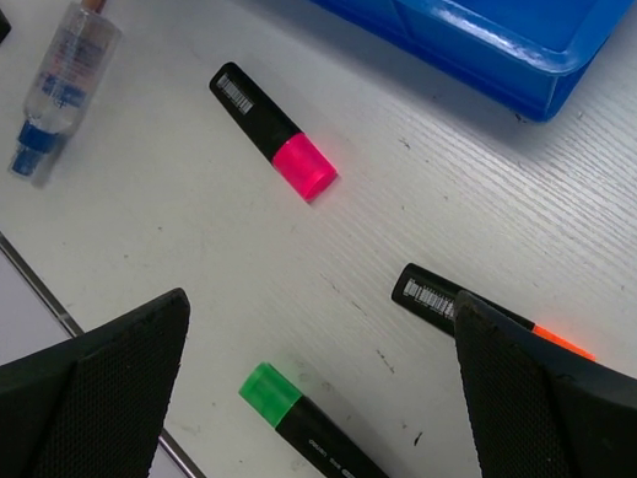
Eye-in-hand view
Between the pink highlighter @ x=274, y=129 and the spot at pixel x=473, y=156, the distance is 117 mm.
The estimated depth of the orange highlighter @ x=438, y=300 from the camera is 254 mm.
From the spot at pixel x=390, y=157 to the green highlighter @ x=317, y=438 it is 167 mm.
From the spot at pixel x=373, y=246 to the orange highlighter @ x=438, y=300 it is 51 mm.
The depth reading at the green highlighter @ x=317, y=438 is 273 mm.
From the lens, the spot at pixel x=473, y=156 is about 262 mm away.
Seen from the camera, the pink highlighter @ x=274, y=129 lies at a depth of 291 mm.
